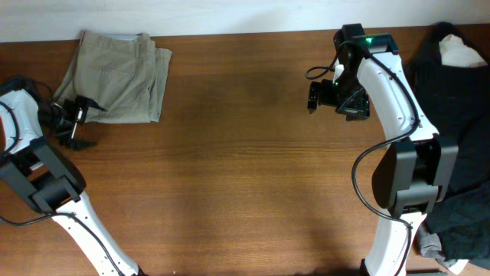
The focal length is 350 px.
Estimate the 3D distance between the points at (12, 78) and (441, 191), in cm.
91.6
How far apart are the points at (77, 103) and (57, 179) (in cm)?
30.4
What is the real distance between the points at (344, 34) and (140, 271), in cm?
63.6
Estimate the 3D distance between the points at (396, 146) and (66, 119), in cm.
74.6
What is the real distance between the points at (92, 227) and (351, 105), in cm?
58.8
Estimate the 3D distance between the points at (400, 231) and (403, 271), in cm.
12.9
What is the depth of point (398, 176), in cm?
50.5
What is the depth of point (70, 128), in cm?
87.2
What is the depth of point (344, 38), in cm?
71.3
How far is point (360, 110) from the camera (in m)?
0.775
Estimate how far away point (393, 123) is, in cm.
53.3
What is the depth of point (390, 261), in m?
0.629
